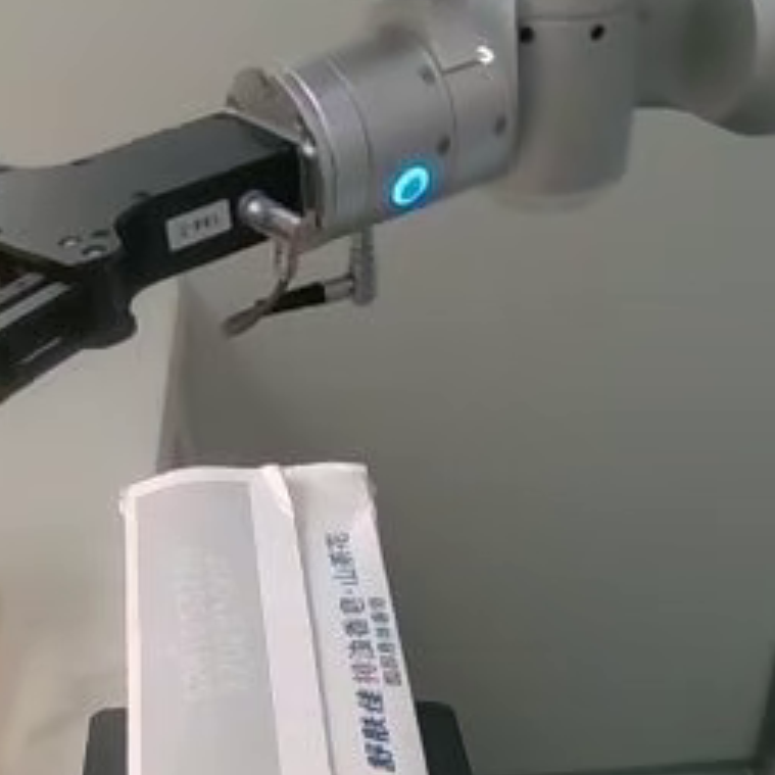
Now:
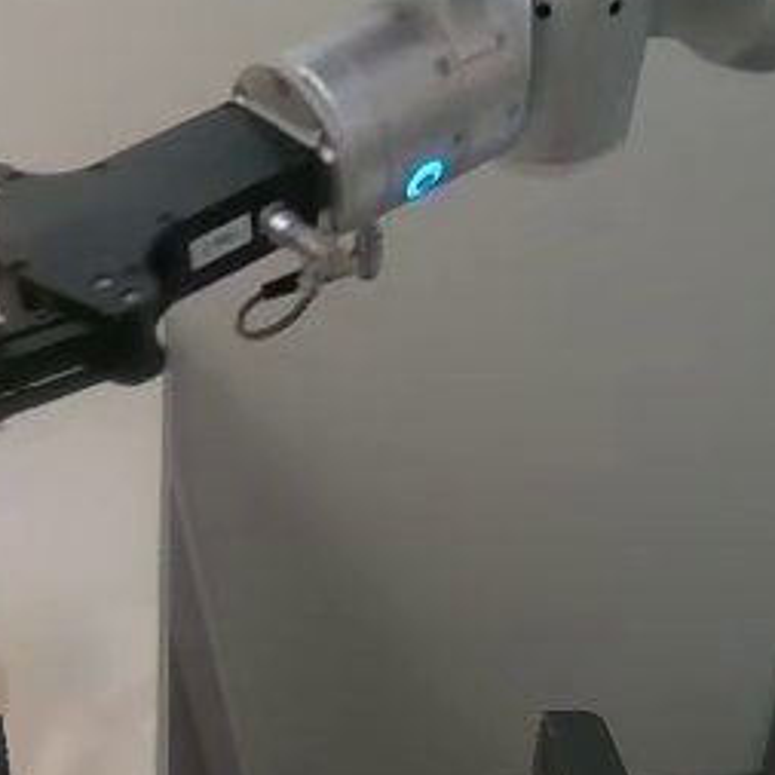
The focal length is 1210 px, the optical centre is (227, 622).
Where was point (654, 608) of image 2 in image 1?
[647, 587]
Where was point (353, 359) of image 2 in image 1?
[357, 332]
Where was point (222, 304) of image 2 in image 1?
[232, 274]
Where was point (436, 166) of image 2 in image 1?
moved
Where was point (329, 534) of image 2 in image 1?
hidden
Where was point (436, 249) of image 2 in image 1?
[437, 227]
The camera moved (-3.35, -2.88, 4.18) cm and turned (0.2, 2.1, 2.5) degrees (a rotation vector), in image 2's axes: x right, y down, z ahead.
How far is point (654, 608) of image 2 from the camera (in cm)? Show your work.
Same point in image 1: (647, 587)
Lens distortion: small
With the camera's turn undone = (647, 587) rotated by (-0.2, -2.1, -2.5) degrees = (596, 575)
Parallax in x = 596 - 654 = -58 px
Pixels from centre = 596 - 227 = 369 px
Depth = (focal length * move right - pixels from centre * move ahead) / parallax = (1210 * (-3.35) - 369 * 4.18) / (-58) = (-4053.5 - 1542.42) / (-58) = -5595.92 / (-58) = 96.5 cm
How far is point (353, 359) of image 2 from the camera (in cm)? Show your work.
Same point in image 1: (357, 332)
Lens distortion: small
With the camera's turn undone = (357, 332) rotated by (-0.2, -2.1, -2.5) degrees = (300, 333)
Parallax in x = 300 - 353 = -53 px
Pixels from centre = 300 - 227 = 73 px
Depth = (focal length * move right - pixels from centre * move ahead) / parallax = (1210 * (-3.35) - 73 * 4.18) / (-53) = (-4053.5 - 305.14) / (-53) = -4358.64 / (-53) = 82.2 cm
